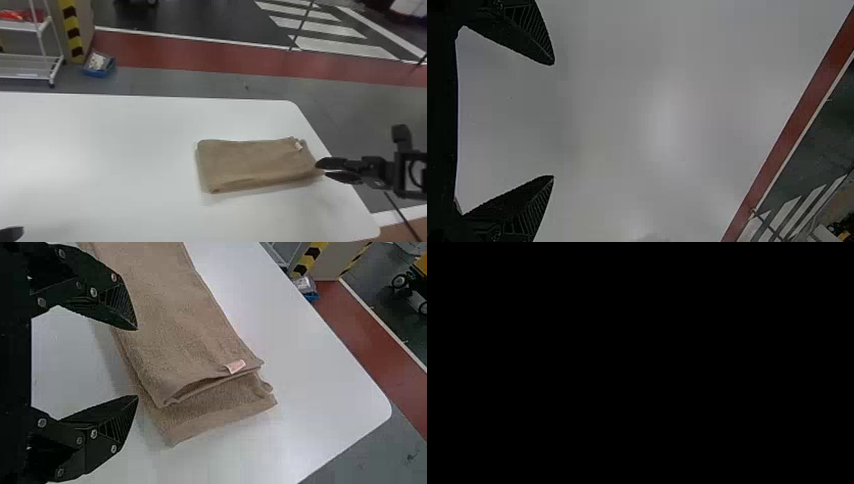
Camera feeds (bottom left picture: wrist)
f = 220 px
What distance is the towel seen at (185, 321) from the camera at? Give it in cm. A rough figure will do. Leave out the unit.
33
What distance is point (214, 366) from the camera at? Give it in cm. A rough figure will do. Leave out the unit.
29
What distance is point (139, 438) from the camera at? Give it in cm. A rough figure will do. Leave out the unit.
23
What distance is point (173, 460) from the camera at? Give it in cm. A rough figure will do. Leave out the unit.
23
What distance is point (399, 460) from the camera at? Give it in cm. A rough figure will do. Leave out the unit.
149
What distance is point (383, 368) from the camera at? Give it in cm. A rough figure will do. Leave out the unit.
203
Camera-to-point (218, 464) range? Give it in cm. A rough figure will do. Leave out the unit.
25
